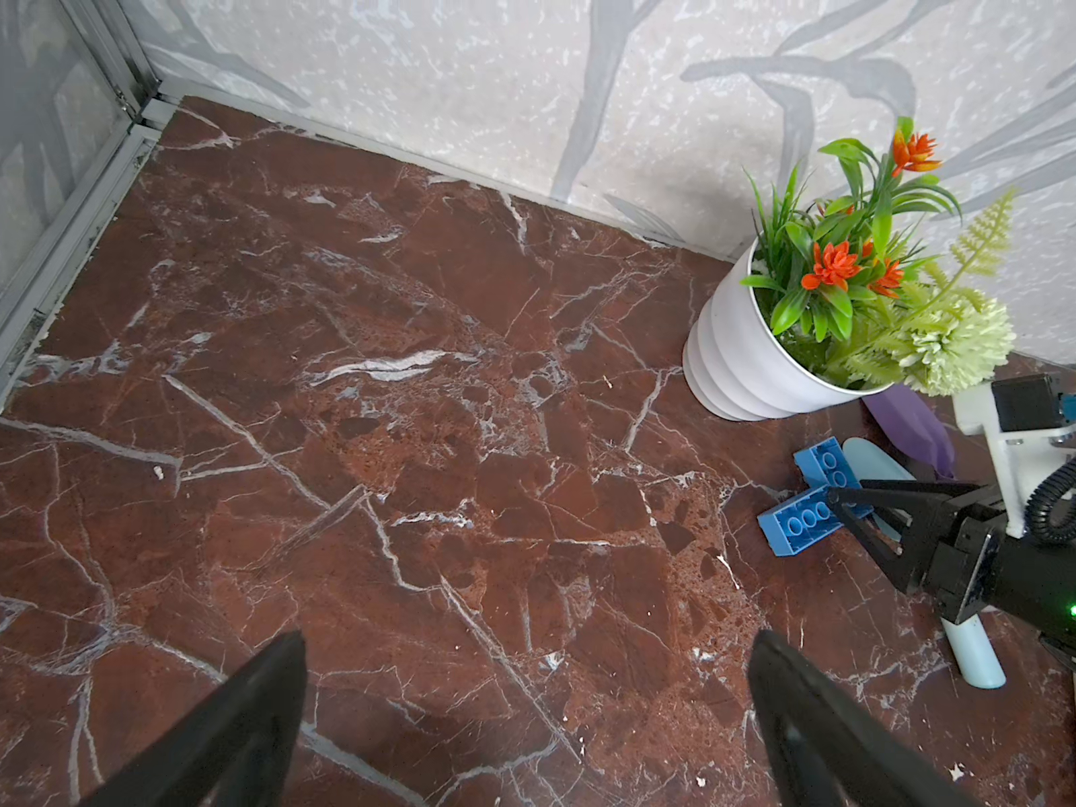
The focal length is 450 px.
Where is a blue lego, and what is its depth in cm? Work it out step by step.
Pixel: (795, 522)
Edge pixels: (790, 500), (812, 543)
Size in the image = √((812 - 790)² + (543 - 500)²) = 48 px
Physical size ≈ 3.7 cm
Depth = focal length × physical size / size in the image = 450 × 3.7 / 48 = 34.7 cm
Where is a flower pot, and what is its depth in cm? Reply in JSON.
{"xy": [746, 379], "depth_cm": 32.6}
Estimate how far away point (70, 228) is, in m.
0.369
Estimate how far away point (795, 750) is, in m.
0.081
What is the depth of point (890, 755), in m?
0.062
